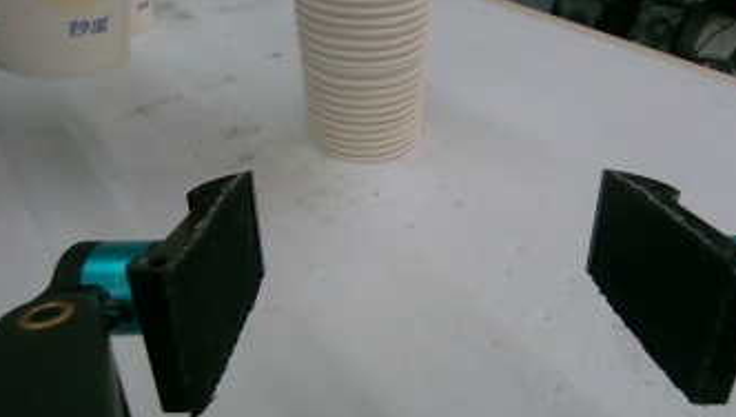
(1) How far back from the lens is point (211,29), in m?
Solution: 0.439
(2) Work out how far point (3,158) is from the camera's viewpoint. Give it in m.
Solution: 0.291
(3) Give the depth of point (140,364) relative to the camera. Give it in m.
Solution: 0.188
